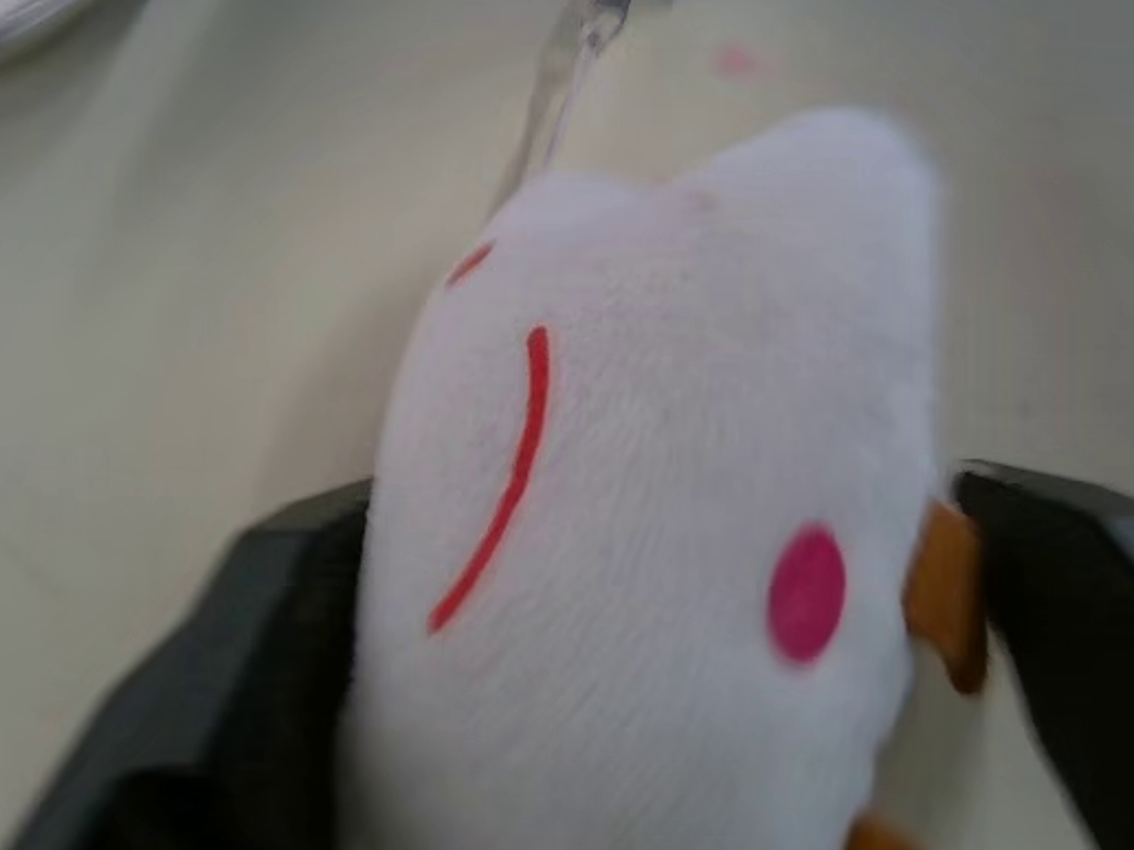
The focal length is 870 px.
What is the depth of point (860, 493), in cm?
7.8
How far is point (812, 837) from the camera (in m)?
0.066
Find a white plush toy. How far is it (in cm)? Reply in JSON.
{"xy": [649, 519], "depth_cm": 7.1}
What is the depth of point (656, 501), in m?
0.072
